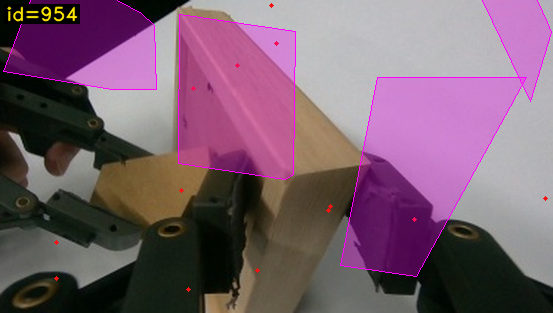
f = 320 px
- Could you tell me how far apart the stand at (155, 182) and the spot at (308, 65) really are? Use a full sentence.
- The stand at (155, 182) and the spot at (308, 65) sit about 18.4 centimeters from each other.
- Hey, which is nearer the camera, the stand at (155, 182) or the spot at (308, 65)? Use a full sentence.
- Comparing the stand at (155, 182) and the spot at (308, 65), the smaller distance from the camera belongs to the stand at (155, 182).
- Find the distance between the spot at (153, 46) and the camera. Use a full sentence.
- Measured from the camera, the spot at (153, 46) is 40.3 centimeters away.
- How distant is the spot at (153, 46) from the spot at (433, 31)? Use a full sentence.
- Between the spot at (433, 31) and the spot at (153, 46), the distance is 31.7 centimeters.
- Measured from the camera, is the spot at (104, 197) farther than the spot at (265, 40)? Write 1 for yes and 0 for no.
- 0
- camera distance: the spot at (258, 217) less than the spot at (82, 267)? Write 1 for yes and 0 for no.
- 1
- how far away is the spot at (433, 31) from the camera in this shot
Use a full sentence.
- Measured from the camera, the spot at (433, 31) is 26.6 centimeters away.
